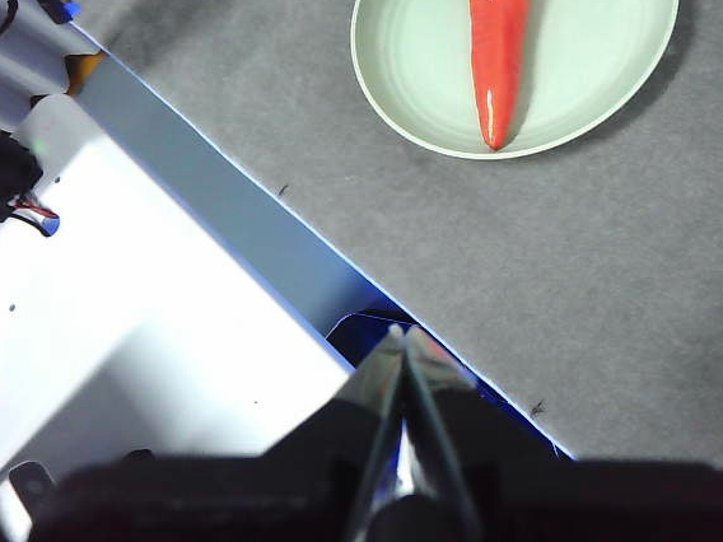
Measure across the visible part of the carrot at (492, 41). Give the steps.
Physical size ~ 3.3 cm
Edges: (470, 41), (523, 41)
Size in the image = 523 - 470 = 53 px
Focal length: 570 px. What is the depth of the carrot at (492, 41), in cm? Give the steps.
Distance from the camera = focal length * physical size / size in the image = 570 * 3.3 / 53 = 35.5 cm
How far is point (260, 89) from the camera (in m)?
0.425
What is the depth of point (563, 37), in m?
0.360
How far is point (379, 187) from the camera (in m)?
0.377
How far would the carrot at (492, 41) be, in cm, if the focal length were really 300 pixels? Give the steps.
Distance from the camera = focal length * physical size / size in the image = 300 * 3.3 / 53 = 18.7 cm
